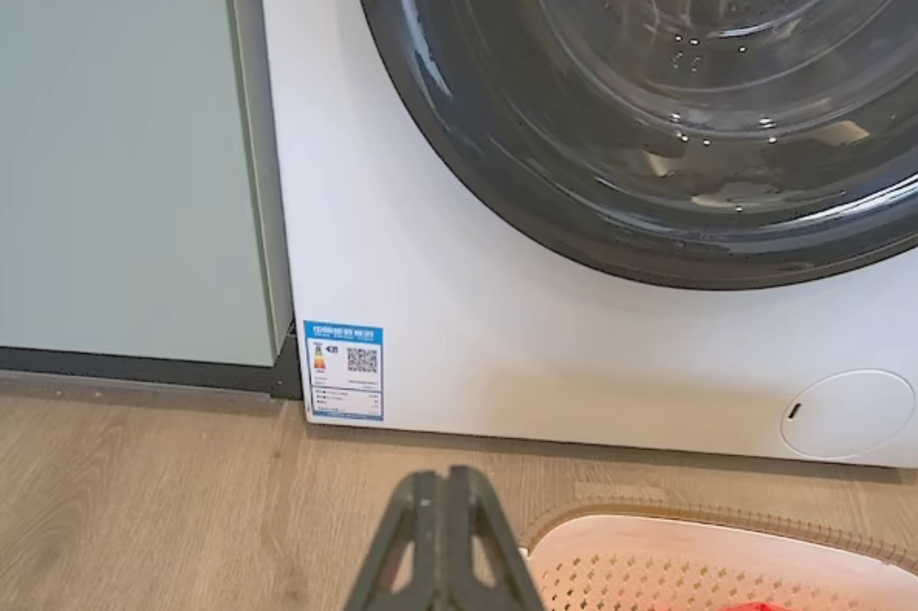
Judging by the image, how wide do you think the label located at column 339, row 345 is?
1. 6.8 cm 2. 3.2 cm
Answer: 1.
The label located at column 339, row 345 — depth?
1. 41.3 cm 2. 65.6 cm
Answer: 2.
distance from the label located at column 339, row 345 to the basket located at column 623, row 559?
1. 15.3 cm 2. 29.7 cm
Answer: 2.
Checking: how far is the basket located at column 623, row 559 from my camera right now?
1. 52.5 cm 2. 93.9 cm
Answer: 1.
